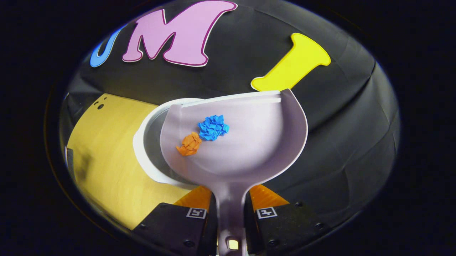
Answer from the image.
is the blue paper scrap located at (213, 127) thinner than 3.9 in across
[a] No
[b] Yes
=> [b] Yes
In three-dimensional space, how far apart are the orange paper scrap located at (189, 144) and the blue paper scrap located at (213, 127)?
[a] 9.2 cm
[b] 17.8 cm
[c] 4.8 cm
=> [c] 4.8 cm
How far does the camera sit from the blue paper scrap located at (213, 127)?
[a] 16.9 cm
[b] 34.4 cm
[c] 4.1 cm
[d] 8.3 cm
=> [a] 16.9 cm
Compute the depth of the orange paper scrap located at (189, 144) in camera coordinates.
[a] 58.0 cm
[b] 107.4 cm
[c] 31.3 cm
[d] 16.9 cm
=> [d] 16.9 cm
